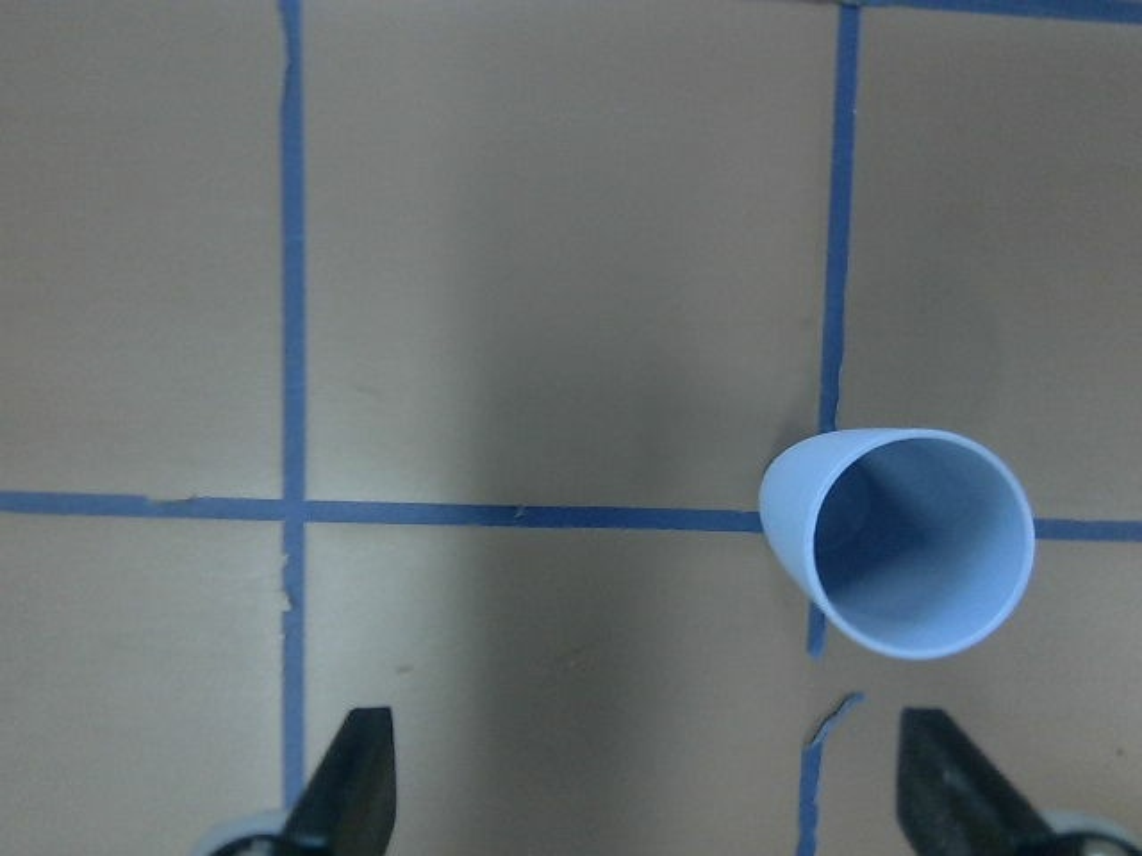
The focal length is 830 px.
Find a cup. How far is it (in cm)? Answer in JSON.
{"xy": [902, 526], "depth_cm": 36.0}
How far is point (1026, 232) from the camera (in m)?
0.37
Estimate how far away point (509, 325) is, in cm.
36.7
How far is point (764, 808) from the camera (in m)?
0.39
